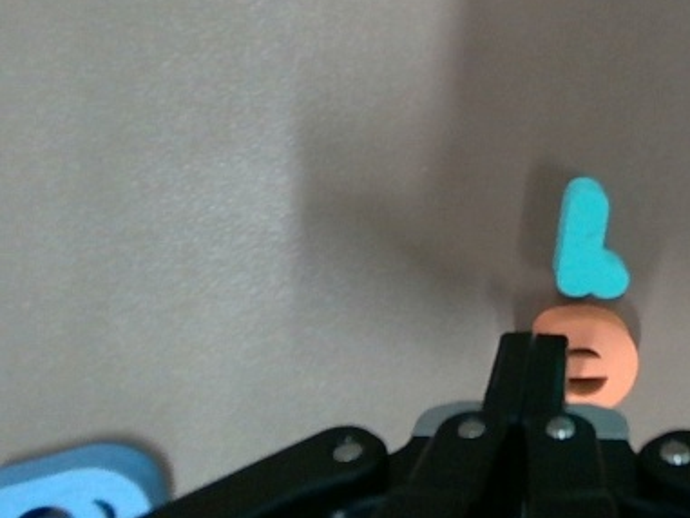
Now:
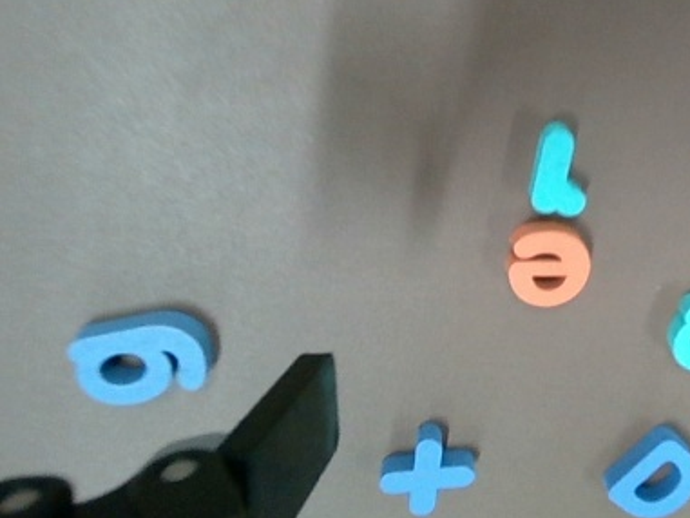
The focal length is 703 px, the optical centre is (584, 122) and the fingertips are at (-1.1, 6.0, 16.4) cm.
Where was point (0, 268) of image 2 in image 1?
out of view
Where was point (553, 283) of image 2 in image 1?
[591, 386]
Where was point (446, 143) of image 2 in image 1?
[441, 212]
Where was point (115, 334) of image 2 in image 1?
[35, 481]
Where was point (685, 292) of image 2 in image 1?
out of view
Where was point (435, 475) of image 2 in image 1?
out of view
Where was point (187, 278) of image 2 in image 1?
[127, 401]
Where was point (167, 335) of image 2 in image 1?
[100, 480]
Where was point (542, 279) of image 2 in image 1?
[576, 381]
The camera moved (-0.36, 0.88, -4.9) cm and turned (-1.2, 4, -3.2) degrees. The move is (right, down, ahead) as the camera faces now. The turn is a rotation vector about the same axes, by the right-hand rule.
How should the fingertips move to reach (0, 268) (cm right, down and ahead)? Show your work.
In image 1: out of view, so can't triangulate
Depth by eye ≈ 18.8 cm
Right of the camera ≈ -15.8 cm
Down from the camera ≈ 4.0 cm
Offset = (right, down, depth) − fingertips = (-15.8, 4.0, 18.8) − (-1.1, 6.0, 16.4) = (-14.7, -2.0, 2.4) cm
Between the fingers? no
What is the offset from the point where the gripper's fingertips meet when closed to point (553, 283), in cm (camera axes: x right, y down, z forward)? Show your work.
In image 1: (591, 386)
Lens distortion: small
With the camera's turn undone = (591, 386) rotated by (1.2, -4, 3.2) degrees = (528, 369)
Parallax in y = 369 − 283 = 86 px
Pixels from centre = 369 − 122 = 247 px
Depth = (focal length × move down − pixels from centre × move ahead) ÷ parallax = (703 × 0.88 − 247 × (-4.9)) ÷ 86 = (618.64 − (-1210.3)) ÷ 86 = 1828.94 ÷ 86 = 21.3 cm
Right of the camera = (x − centre x) × depth ÷ focal length = (553 − 584) × 21.3 ÷ 703 = -0.9 cm
Down from the camera = (y − centre y) × depth ÷ focal length = (283 − 122) × 21.3 ÷ 703 = 4.9 cm
Offset = (right, down, depth) − fingertips = (-0.9, 4.9, 21.3) − (-1.1, 6.0, 16.4) = (0.2, -1.1, 4.9) cm
Between the fingers? no
